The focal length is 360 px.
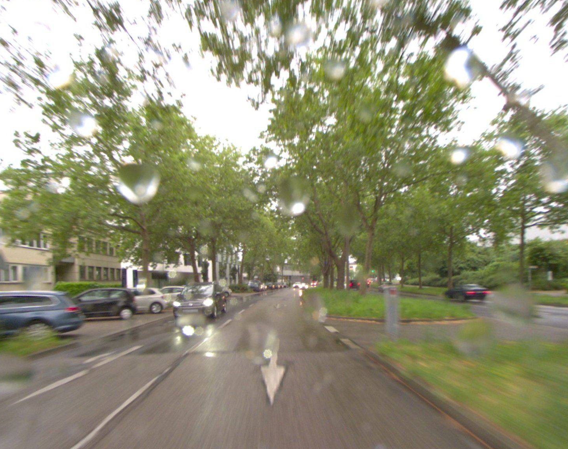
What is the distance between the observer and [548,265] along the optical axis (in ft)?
125

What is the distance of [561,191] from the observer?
23.1 meters

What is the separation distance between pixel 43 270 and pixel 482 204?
35637 millimetres

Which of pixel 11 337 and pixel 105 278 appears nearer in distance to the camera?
pixel 11 337

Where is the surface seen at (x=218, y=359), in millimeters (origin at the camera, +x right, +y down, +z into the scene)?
(-1420, 2895, 7227)

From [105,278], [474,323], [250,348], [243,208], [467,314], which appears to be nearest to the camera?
[250,348]

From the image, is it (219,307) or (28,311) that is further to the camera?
(219,307)

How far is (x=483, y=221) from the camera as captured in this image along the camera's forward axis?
122ft

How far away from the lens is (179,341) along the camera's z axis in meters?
9.61

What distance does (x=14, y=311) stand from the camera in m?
9.01

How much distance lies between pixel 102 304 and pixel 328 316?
385 inches

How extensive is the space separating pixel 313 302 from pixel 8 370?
13.5 meters

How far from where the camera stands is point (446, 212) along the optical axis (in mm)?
35933

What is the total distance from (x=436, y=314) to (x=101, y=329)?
1316 centimetres

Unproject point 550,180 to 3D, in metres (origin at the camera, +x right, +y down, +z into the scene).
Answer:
(17.44, -2.63, 25.15)

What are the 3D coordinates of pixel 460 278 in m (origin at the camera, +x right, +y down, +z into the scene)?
(25.66, 8.24, 52.76)

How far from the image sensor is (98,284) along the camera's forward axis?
29661 mm

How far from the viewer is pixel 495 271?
4620 cm

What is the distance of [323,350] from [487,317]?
485 inches

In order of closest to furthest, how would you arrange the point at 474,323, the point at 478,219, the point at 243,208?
the point at 474,323 < the point at 243,208 < the point at 478,219

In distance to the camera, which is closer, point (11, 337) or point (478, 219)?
point (11, 337)

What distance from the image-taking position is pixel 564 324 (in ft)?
45.7

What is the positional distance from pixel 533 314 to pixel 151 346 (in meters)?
18.3
